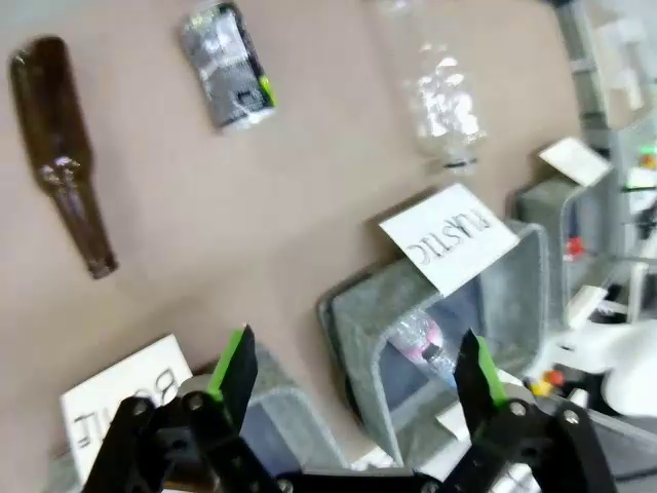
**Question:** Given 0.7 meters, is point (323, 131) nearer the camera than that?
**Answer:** yes

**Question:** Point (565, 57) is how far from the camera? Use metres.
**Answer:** 0.613 meters

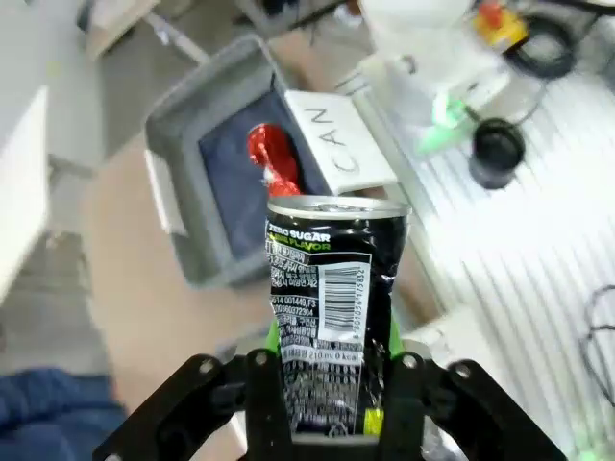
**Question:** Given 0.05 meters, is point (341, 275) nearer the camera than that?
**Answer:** no

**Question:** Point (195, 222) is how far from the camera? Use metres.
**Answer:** 0.493 meters

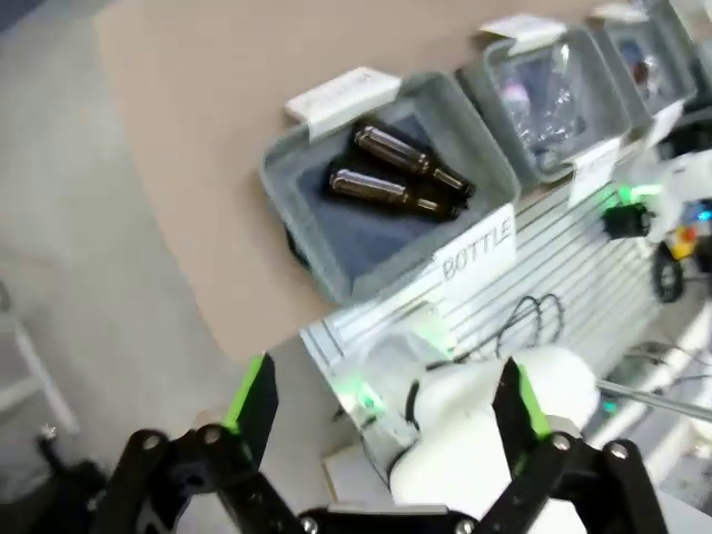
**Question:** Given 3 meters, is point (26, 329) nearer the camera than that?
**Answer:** yes

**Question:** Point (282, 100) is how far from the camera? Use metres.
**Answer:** 0.537 meters

